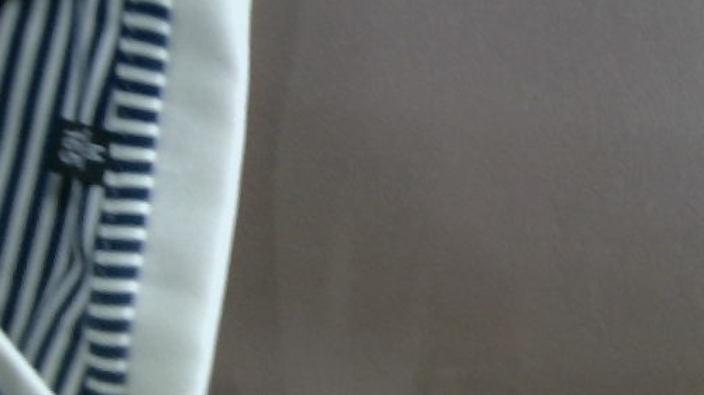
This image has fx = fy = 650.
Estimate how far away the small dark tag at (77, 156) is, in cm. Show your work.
True span ≈ 1.4 cm
Endpoints: (73, 176), (85, 124)
Span in the image = √((85 - 73)² + (176 - 124)²) = 53 px
Distance from the camera = focal length · true span / span in the image = 650 · 1.4 / 53 = 17.2 cm
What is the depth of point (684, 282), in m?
0.223
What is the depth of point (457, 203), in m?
0.200
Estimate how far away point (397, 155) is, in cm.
19.4
